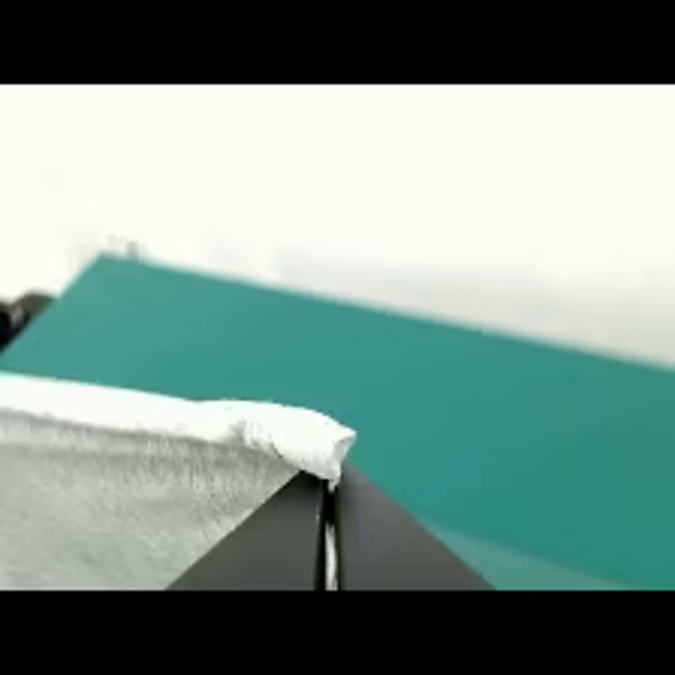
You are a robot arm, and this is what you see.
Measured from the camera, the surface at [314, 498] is 14 cm away.
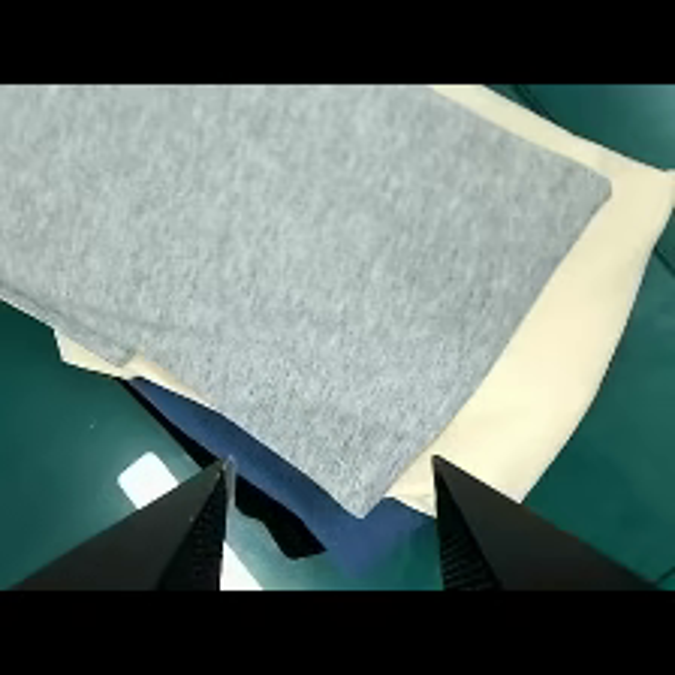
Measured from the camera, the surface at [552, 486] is 40 cm away.
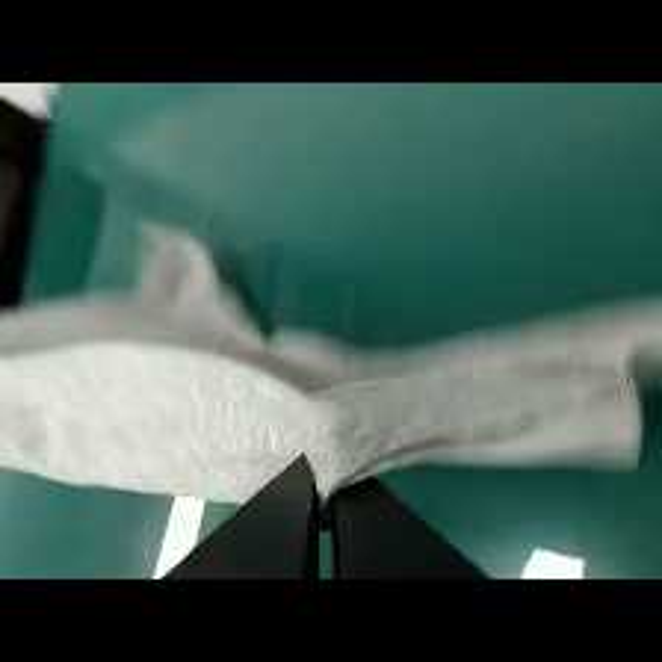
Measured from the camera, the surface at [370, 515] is 14 cm away.
